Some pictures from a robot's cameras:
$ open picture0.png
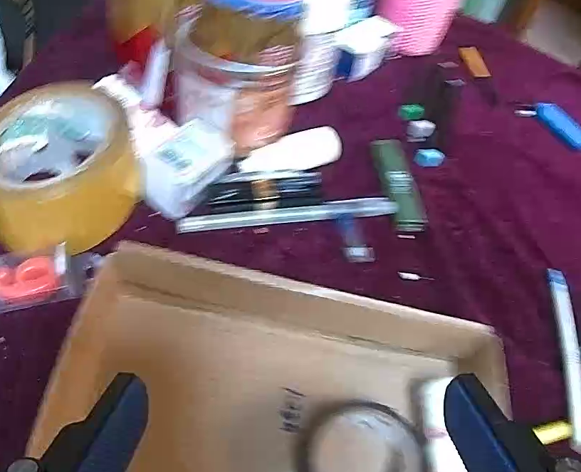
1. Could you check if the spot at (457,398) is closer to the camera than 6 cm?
No.
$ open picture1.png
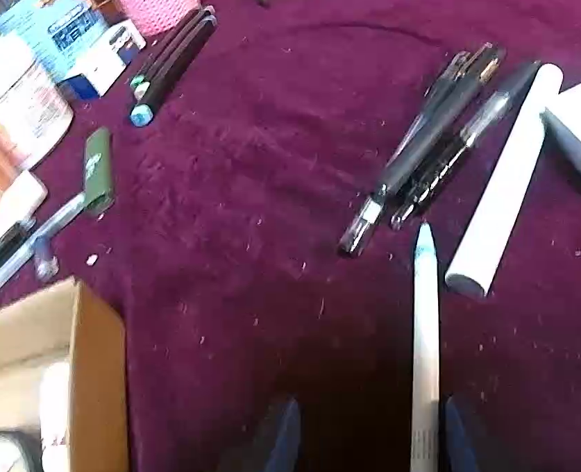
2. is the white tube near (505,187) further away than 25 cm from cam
No.
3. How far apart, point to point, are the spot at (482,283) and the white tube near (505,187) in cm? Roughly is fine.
4 cm.
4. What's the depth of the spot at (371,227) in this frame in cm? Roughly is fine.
16 cm.
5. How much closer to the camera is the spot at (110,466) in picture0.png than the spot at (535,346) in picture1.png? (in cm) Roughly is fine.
3 cm.
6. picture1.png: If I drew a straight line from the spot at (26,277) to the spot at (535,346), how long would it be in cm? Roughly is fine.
26 cm.
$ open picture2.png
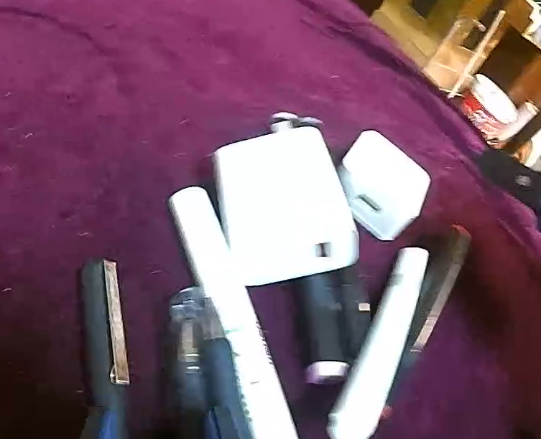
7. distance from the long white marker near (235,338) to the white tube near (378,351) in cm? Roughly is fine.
5 cm.
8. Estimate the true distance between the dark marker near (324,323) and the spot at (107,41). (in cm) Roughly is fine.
21 cm.
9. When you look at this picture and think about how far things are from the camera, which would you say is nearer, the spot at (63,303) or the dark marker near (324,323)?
The spot at (63,303).
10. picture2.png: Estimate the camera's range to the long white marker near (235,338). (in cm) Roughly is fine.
15 cm.
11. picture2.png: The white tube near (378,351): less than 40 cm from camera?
Yes.
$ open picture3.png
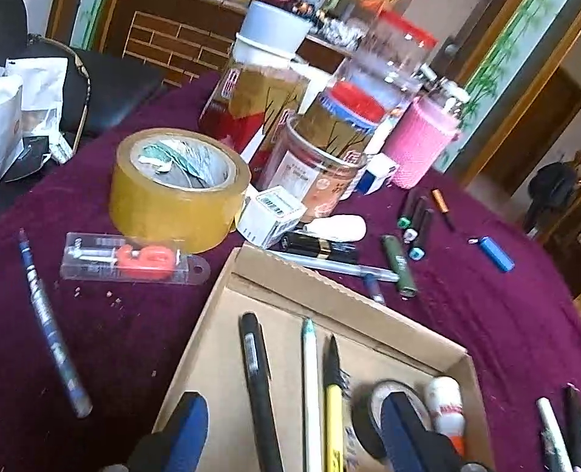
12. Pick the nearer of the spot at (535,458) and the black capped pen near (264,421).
The black capped pen near (264,421).
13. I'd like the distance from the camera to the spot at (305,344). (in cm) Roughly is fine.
24 cm.
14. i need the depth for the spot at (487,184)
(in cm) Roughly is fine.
440 cm.
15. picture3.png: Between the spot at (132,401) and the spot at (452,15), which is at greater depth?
The spot at (452,15).
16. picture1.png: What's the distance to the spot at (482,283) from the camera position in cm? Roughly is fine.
13 cm.
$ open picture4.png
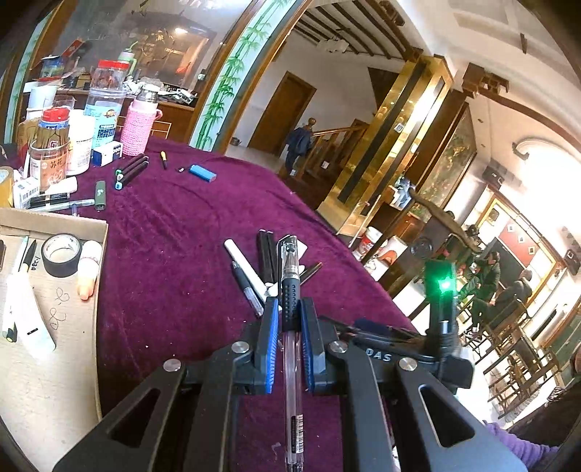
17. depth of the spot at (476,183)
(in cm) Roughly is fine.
335 cm.
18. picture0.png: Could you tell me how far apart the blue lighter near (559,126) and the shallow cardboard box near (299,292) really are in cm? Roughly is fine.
41 cm.
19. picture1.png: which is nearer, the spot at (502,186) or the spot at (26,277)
The spot at (502,186).
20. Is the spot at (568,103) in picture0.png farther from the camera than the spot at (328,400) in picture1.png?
Yes.
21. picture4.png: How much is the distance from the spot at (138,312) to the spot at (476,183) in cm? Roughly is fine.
537 cm.
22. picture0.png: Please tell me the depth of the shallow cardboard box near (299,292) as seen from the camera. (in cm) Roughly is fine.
21 cm.
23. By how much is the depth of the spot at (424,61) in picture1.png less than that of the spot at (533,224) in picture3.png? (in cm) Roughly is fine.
278 cm.
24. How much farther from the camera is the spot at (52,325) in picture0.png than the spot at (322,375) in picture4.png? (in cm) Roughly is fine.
14 cm.
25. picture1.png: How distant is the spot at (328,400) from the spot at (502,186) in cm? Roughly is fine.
10 cm.
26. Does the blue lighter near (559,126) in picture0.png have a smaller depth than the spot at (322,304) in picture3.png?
No.
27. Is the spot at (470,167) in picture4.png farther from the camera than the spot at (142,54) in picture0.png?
Yes.
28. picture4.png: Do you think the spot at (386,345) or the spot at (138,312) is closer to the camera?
The spot at (386,345).
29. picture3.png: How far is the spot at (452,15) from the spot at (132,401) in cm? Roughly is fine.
147 cm.
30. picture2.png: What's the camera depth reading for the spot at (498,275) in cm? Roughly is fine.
27 cm.
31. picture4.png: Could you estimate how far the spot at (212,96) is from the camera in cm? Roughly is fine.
111 cm.
